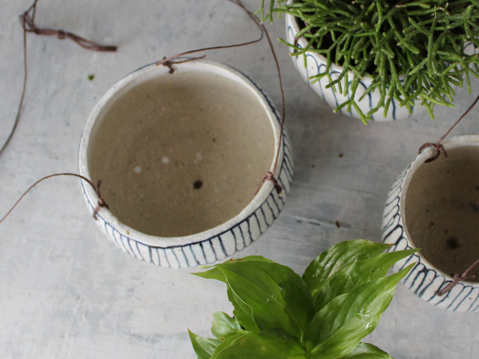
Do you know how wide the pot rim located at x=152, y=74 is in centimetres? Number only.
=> 12.9
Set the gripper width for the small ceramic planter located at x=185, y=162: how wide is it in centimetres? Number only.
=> 14.3
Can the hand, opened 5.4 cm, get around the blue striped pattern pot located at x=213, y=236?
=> no
